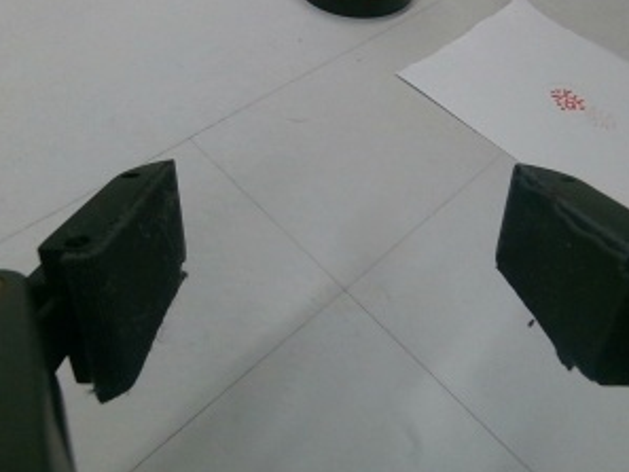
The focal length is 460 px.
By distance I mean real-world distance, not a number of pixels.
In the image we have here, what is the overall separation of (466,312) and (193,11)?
202 mm

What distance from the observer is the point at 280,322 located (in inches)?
5.91

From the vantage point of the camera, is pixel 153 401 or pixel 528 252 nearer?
pixel 528 252

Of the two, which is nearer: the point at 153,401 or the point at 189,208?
the point at 153,401

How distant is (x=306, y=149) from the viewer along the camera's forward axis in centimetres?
19.3

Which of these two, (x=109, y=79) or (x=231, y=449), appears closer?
(x=231, y=449)

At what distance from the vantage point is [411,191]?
0.185 m

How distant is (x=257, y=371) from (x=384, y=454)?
1.73 inches

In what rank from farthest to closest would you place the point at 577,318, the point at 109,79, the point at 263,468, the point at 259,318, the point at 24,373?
the point at 109,79 > the point at 259,318 > the point at 263,468 > the point at 577,318 > the point at 24,373

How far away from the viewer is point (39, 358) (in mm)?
60

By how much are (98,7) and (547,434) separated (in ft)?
0.894

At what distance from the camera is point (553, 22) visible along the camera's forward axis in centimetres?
25.7

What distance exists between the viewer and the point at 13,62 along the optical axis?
208 mm

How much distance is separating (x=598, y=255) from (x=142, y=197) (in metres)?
0.084

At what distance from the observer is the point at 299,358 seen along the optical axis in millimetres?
144

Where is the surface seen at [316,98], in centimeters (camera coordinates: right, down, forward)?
(0.1, -6.3, 21.0)

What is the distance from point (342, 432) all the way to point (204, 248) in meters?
0.077

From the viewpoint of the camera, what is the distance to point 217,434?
130 millimetres

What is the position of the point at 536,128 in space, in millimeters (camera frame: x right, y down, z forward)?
(102, -49, 210)

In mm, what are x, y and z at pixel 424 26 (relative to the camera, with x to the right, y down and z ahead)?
(59, -113, 247)

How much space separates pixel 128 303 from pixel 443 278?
114 mm

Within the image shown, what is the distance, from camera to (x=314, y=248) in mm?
167

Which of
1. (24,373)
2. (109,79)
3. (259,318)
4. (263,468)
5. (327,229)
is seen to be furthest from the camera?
(109,79)
